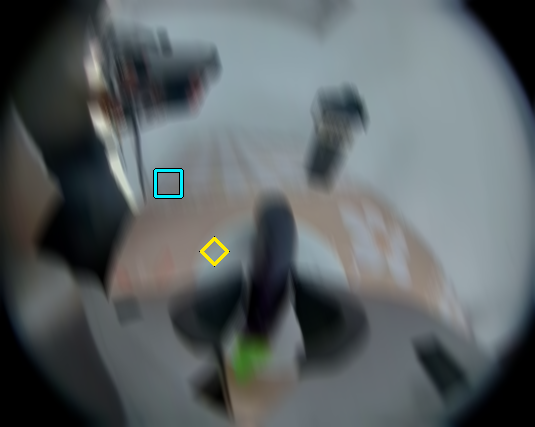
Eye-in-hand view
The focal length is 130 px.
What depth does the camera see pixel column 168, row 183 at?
21.9 centimeters
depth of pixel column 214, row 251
12.8 centimeters
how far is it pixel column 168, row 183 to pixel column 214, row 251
20.0 centimeters
